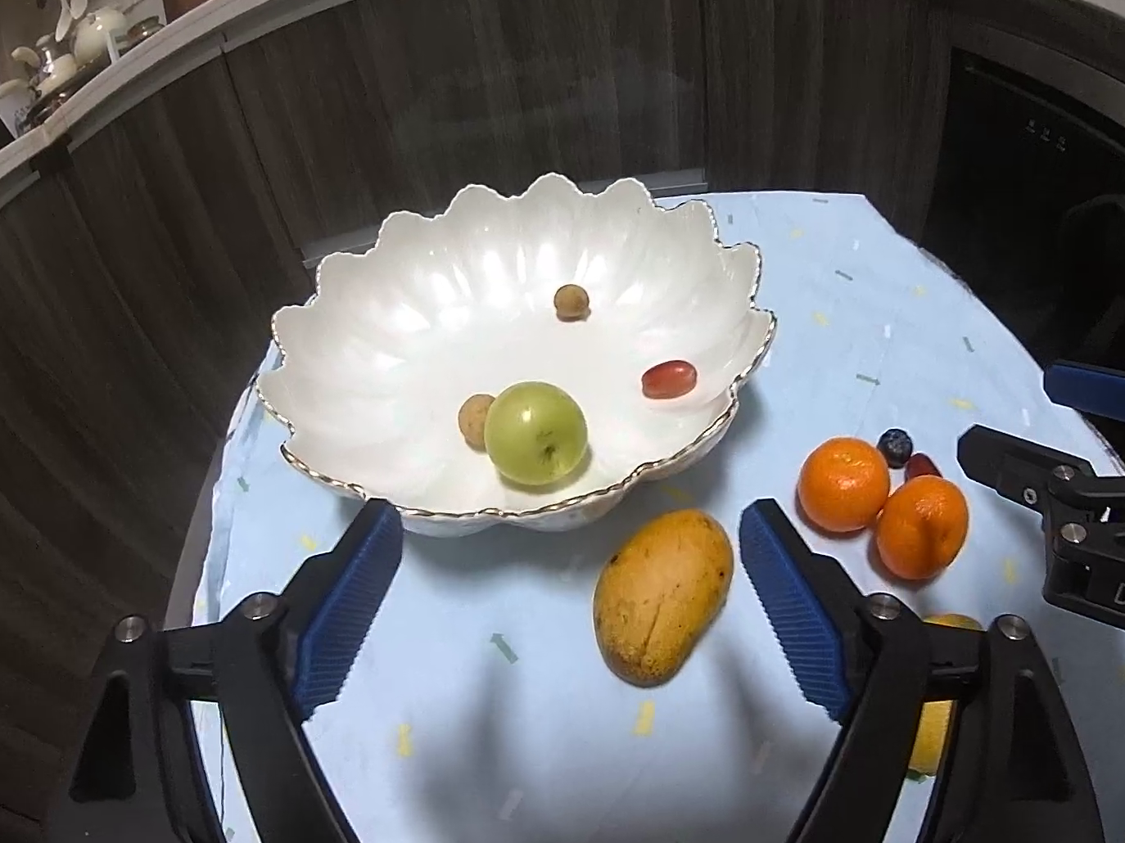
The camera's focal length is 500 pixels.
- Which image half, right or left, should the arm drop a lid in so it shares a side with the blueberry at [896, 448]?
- right
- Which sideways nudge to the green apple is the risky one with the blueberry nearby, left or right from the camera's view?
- right
